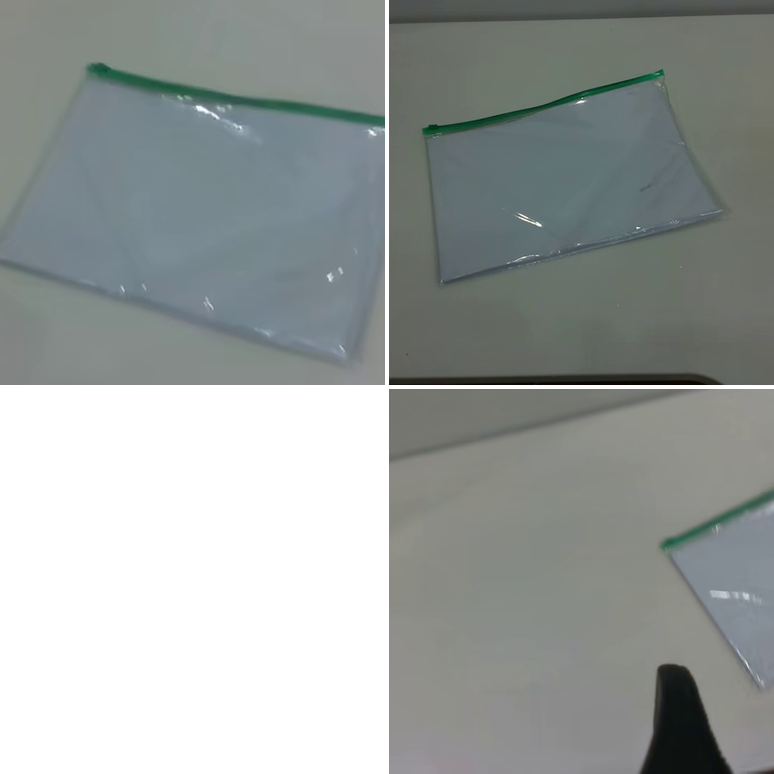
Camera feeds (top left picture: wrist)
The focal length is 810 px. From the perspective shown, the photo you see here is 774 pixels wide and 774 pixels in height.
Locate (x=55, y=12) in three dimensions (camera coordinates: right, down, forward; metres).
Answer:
(-0.140, -0.183, 0.836)

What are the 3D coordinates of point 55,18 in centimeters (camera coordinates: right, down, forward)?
(-13.9, -17.7, 83.3)

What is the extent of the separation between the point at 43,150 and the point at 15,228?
8.5 centimetres

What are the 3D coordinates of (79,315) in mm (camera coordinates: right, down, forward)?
(-90, 99, 645)

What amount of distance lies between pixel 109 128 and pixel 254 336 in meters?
0.243

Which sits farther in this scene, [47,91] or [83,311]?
[47,91]

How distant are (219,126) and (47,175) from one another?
16.1 cm

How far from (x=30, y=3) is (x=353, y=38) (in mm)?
327

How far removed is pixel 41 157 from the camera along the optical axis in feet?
2.411

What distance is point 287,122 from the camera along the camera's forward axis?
0.741 m

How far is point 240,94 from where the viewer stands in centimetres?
76.5

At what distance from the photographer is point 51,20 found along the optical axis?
0.830m

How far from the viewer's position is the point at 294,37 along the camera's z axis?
802 mm

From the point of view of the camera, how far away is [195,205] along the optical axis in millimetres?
697

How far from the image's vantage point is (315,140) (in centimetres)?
72.9

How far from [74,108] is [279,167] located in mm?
201

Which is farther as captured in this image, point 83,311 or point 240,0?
point 240,0

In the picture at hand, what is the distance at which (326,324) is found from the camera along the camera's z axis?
63.2 centimetres

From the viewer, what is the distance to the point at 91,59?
2.620ft

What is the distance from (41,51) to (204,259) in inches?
11.34

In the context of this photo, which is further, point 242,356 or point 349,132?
point 349,132
